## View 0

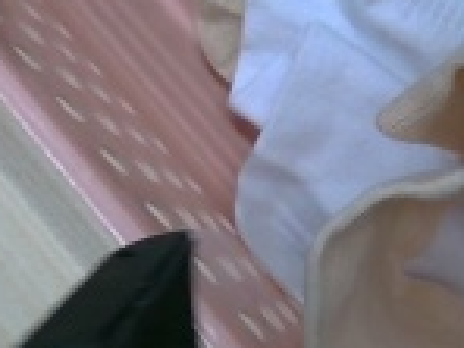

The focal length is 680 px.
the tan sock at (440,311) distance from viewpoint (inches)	7
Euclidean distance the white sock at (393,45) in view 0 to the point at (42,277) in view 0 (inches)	5
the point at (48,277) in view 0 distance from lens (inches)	9
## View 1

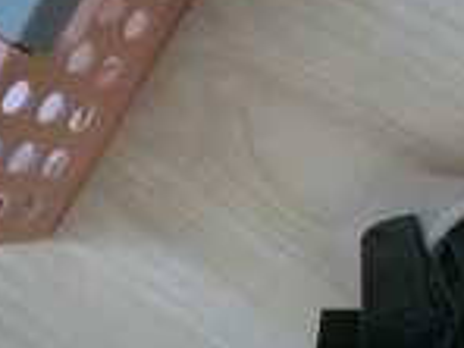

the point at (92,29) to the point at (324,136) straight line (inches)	3
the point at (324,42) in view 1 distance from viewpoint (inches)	8
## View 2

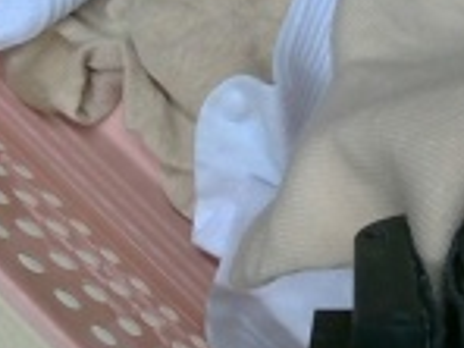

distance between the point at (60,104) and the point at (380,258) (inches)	8
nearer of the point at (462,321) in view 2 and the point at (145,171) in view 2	point at (462,321) in view 2
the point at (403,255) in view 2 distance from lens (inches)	4
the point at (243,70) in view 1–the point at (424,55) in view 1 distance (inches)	2
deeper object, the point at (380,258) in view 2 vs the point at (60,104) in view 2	point at (60,104) in view 2
